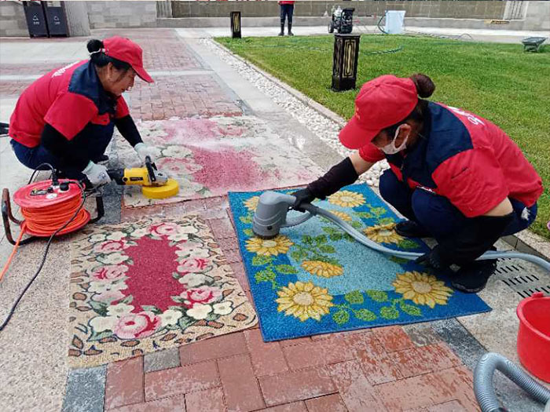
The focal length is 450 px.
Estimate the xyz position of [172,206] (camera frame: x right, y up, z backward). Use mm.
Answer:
(-727, -6, -3219)

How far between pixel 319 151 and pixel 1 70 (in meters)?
6.99

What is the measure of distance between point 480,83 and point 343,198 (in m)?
5.06

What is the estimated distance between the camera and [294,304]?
2242 millimetres

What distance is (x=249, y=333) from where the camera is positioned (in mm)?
2064

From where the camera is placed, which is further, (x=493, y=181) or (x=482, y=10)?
(x=482, y=10)

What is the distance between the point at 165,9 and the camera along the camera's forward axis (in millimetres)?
19125

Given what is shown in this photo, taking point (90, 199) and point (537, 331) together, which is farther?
point (90, 199)

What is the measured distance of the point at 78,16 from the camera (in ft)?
48.4

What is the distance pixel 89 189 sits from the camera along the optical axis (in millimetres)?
3348

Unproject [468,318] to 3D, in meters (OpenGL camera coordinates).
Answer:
(0.94, -0.54, -2.20)

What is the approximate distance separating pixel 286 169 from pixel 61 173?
1745mm

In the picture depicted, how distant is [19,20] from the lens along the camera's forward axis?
14.6 metres

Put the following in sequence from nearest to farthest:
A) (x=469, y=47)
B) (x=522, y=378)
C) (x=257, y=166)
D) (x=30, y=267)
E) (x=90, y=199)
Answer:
(x=522, y=378) < (x=30, y=267) < (x=90, y=199) < (x=257, y=166) < (x=469, y=47)

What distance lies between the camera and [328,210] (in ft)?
9.75

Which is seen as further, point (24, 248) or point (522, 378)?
point (24, 248)

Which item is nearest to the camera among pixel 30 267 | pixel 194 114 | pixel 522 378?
pixel 522 378

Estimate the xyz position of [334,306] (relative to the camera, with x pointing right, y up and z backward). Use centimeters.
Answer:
(29, -50, -224)

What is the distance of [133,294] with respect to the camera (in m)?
2.28

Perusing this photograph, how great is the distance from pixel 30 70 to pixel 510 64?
9258mm

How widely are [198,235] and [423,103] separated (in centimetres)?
154

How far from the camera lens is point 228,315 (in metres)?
2.16

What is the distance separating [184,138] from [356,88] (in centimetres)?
318
